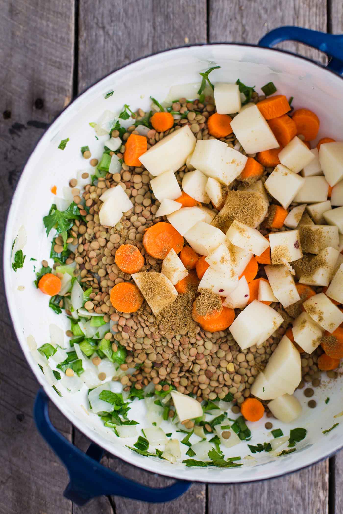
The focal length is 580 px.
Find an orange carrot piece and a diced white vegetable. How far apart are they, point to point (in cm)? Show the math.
Orange carrot piece: at (162, 240), depth ≈ 37.8 cm
Diced white vegetable: at (169, 152), depth ≈ 37.4 cm
Difference across the image ≈ 5.7 cm
Depth difference = 37.8 − 37.4 = 0.4 cm
Distance = √(difference across the image² + depth difference²) = √(5.7² + 0.4²) = 5.7 cm
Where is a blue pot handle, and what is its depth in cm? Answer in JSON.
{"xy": [92, 468], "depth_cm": 34.3}
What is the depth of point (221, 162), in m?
0.375
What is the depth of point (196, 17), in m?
0.421
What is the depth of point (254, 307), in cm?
38.0
